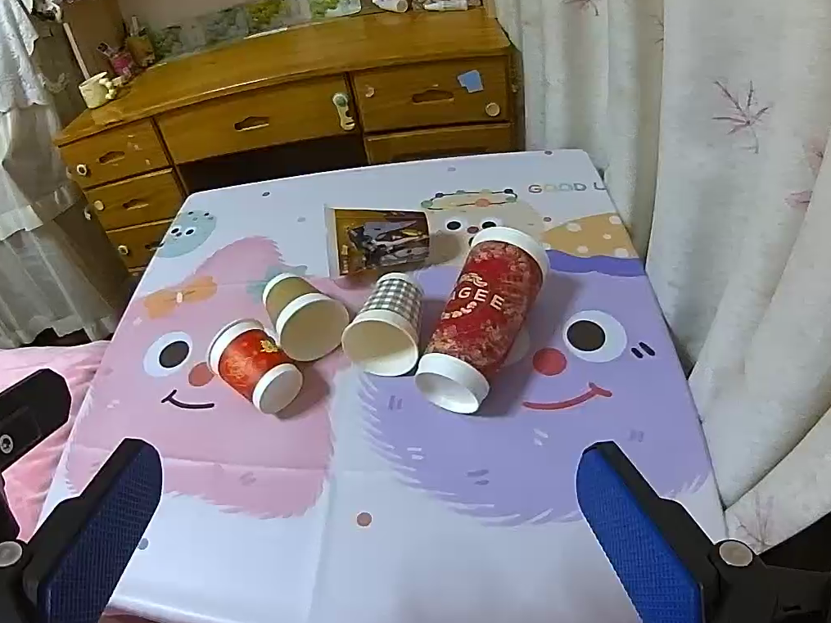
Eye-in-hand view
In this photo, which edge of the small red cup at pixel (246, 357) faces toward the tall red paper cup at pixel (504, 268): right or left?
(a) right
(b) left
a
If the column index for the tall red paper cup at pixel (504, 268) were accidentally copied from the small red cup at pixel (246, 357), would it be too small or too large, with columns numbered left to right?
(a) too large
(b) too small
b
